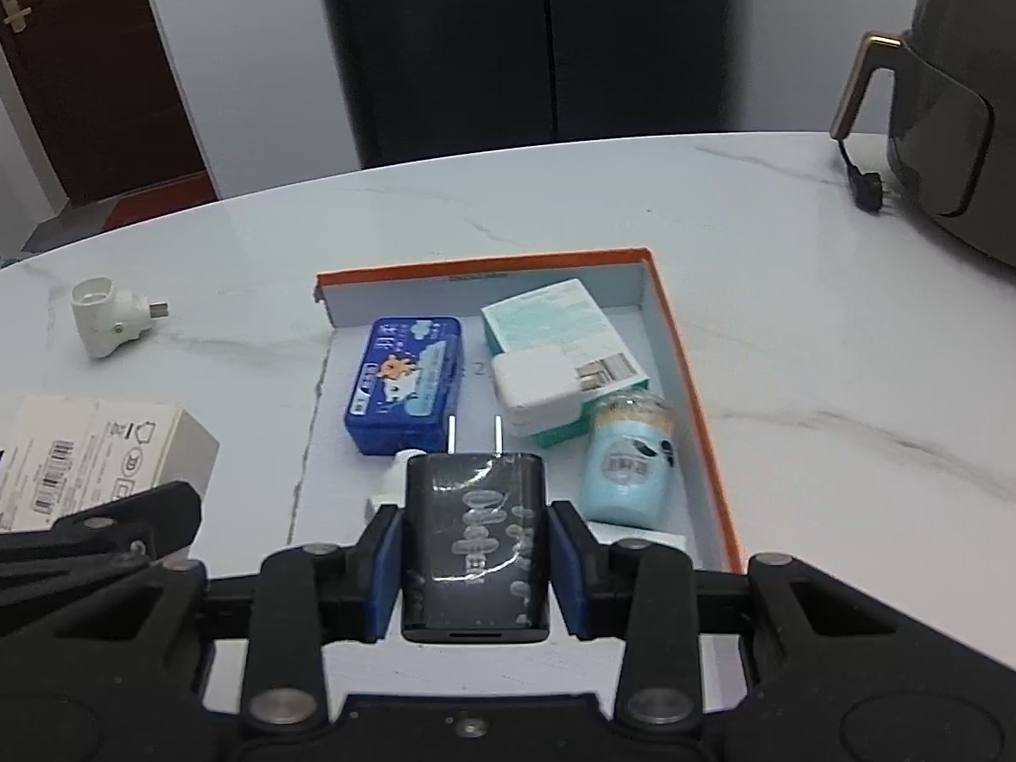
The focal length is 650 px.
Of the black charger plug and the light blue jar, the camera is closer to the black charger plug.
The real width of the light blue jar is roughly 46 millimetres.
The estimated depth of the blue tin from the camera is 369 millimetres.
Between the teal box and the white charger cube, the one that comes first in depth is the white charger cube.
